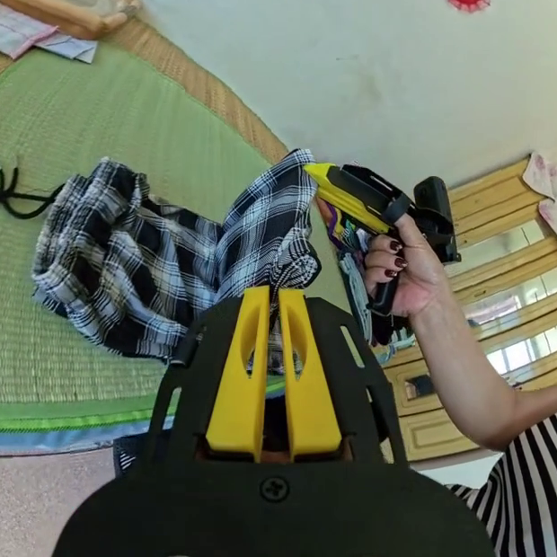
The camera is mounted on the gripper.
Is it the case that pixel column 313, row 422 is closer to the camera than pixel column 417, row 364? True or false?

True

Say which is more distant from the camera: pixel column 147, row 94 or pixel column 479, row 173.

Pixel column 479, row 173

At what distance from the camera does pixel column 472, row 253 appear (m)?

1.78m

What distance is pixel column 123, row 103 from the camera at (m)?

0.40m

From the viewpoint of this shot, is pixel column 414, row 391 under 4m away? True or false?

True

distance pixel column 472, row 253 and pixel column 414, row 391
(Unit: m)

1.26m

